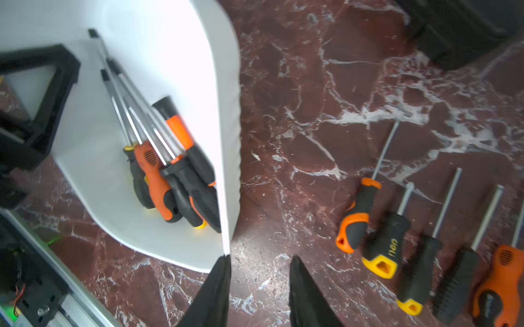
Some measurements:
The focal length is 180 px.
Query: How far does the arm still need to advance before the fingertips are even with the black-and-orange screwdriver @ (353, 225) (cm)?
Result: 8.7 cm
Query: sideways move needed to align with the black-and-orange screwdriver @ (353, 225) (cm)?
Result: 10.2 cm right
